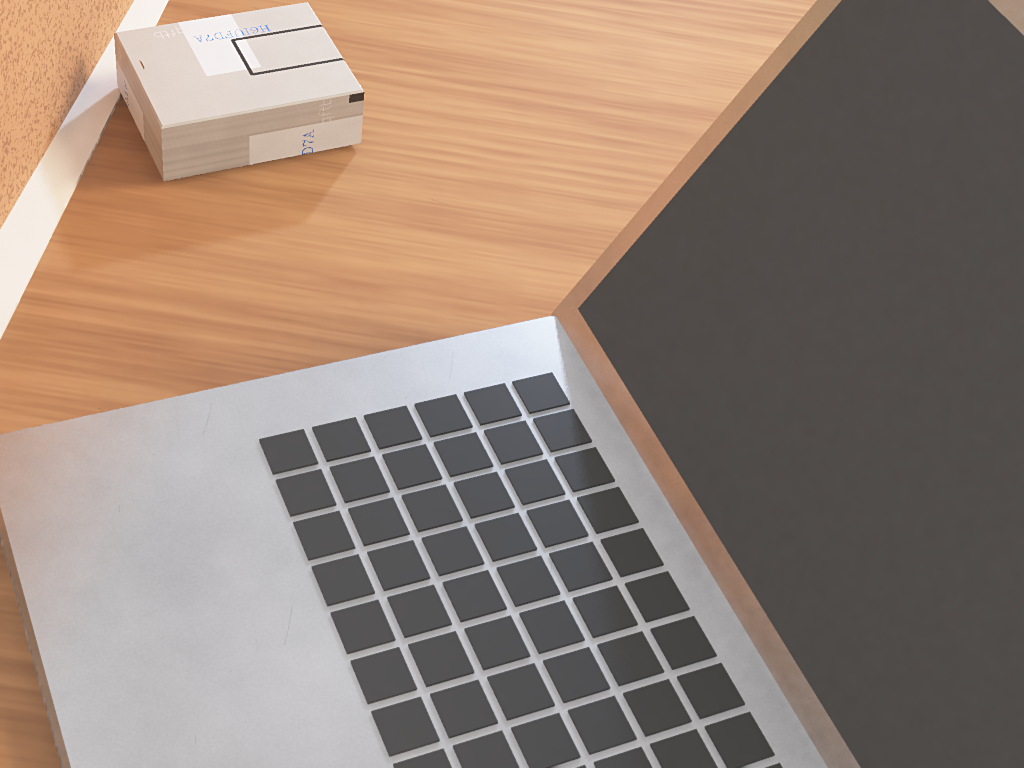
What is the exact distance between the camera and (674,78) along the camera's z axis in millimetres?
760

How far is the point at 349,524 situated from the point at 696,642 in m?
0.120

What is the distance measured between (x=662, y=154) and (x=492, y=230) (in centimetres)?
9.6

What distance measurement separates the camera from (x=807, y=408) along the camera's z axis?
53.2 cm

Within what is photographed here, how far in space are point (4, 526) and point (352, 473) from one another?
0.114 metres

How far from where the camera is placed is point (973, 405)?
48.9 cm

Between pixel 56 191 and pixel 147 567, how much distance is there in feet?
0.656

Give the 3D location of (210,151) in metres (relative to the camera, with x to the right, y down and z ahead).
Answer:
(-0.122, -0.094, 0.665)

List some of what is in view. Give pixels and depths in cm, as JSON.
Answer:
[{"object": "box", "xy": [237, 90], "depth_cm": 66.7}]

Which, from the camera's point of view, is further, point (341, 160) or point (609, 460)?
point (341, 160)

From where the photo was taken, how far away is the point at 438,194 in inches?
26.91

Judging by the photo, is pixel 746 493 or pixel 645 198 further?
pixel 645 198

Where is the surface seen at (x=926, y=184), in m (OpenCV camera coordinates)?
(0.130, -0.063, 0.516)

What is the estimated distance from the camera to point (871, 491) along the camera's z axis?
20.01 inches

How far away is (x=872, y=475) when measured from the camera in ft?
1.670

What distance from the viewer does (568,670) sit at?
51.3 centimetres

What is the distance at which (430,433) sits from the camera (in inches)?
22.61

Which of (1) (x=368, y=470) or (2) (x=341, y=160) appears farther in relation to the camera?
(2) (x=341, y=160)
